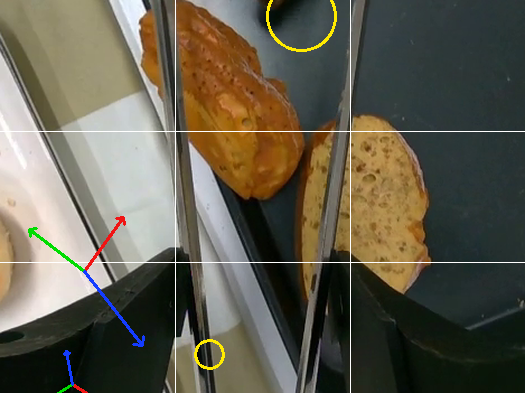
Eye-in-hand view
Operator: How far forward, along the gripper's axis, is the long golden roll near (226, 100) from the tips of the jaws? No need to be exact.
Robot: To be level with the long golden roll near (226, 100), the gripper must still advance 8 centimeters.
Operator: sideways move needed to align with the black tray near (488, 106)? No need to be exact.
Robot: Laterally, the black tray near (488, 106) lies away from the gripper tips by 13 centimeters to the right.
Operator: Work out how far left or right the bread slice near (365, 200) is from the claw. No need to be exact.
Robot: Relative to the jaws, the side-to-side position of the bread slice near (365, 200) is 5 centimeters to the right.
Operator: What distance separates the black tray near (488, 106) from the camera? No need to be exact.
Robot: The black tray near (488, 106) has a depth from the camera of 25 centimeters.
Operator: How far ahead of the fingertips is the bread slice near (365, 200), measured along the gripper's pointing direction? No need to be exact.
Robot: Depth-wise, along the approach, the bread slice near (365, 200) lies in front of the fingers by 7 centimeters.
